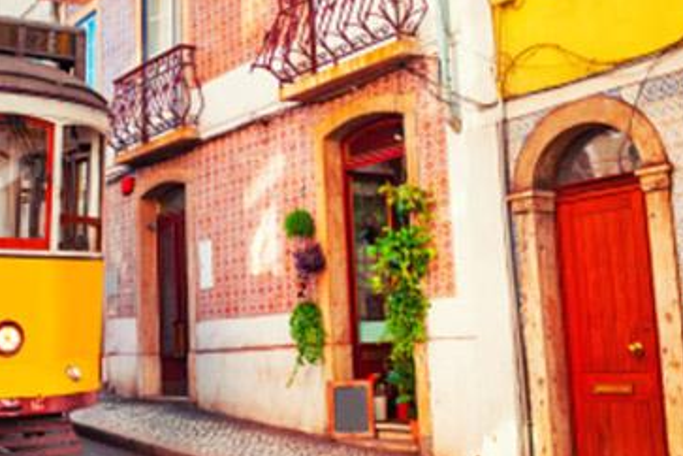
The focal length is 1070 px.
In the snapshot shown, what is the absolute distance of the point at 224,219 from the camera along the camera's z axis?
12.0 meters

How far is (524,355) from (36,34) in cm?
504

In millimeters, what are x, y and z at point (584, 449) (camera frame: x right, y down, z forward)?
(1763, 1598, 7930)

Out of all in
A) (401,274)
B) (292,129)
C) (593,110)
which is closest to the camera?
(593,110)

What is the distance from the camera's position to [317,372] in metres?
10.5

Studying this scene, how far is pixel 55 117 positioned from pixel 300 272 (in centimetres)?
304

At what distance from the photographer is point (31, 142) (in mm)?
8382

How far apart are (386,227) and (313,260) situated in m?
0.78

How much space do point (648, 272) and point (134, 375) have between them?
8.17 m

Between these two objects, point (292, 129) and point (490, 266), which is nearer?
point (490, 266)

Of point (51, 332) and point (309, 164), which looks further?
point (309, 164)

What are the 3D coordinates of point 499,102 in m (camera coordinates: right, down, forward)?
(1.24, -0.98, 8.38)

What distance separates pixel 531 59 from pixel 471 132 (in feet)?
2.80

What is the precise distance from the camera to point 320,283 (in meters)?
10.5

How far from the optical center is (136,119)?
13.5 meters

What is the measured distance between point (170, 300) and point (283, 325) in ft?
10.7

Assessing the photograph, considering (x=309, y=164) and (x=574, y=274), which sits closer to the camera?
(x=574, y=274)

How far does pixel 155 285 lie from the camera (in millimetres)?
13844

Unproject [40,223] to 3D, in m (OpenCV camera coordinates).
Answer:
(-2.35, -0.04, 8.37)

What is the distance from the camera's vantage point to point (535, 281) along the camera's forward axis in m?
8.02

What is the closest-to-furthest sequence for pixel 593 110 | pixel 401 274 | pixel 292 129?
1. pixel 593 110
2. pixel 401 274
3. pixel 292 129

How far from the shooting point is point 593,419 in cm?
787

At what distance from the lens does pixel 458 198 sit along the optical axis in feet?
29.1
